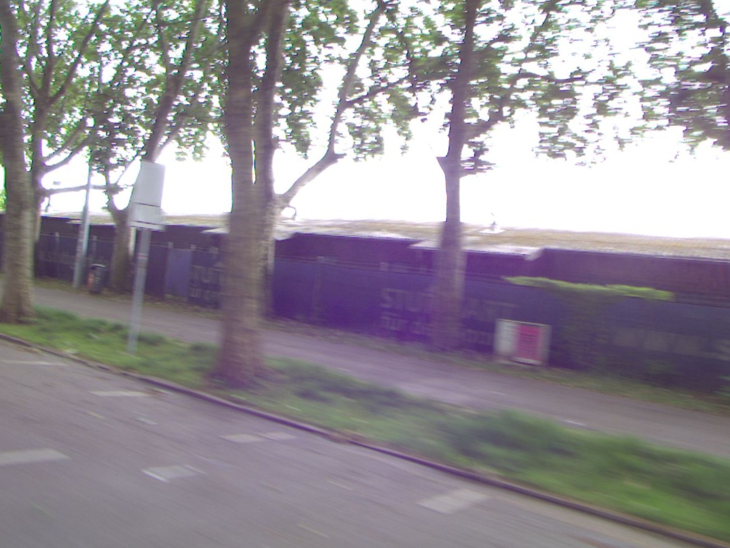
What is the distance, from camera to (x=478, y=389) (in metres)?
10.5

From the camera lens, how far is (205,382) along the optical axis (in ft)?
31.0

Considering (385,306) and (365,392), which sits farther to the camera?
(385,306)

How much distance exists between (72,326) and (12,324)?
50.2 inches

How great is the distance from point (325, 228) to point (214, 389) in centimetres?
1842

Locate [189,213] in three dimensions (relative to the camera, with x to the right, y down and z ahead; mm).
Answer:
(-10382, -3413, 36054)

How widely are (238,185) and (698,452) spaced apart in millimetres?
7320

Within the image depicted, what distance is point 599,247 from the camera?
19253 mm

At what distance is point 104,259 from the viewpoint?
26.2 meters

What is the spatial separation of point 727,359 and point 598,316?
291 cm

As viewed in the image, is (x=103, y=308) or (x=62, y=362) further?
(x=103, y=308)

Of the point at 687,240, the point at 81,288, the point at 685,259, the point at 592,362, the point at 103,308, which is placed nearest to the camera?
the point at 592,362

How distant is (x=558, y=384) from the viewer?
39.9 feet

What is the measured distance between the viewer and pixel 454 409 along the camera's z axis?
8733 mm

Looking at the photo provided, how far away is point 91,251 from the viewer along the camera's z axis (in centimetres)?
2682

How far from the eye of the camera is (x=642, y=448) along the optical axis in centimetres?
711

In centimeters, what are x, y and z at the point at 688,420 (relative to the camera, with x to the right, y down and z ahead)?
(550, 239, 954)

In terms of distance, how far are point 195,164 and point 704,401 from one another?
3141cm

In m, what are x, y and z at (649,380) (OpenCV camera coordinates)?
(6.68, 2.41, 13.30)

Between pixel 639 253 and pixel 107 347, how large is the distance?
49.4 ft

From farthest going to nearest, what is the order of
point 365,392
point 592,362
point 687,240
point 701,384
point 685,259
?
1. point 687,240
2. point 685,259
3. point 592,362
4. point 701,384
5. point 365,392

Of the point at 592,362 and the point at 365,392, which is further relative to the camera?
the point at 592,362

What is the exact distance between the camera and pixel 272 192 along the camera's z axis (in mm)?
19427
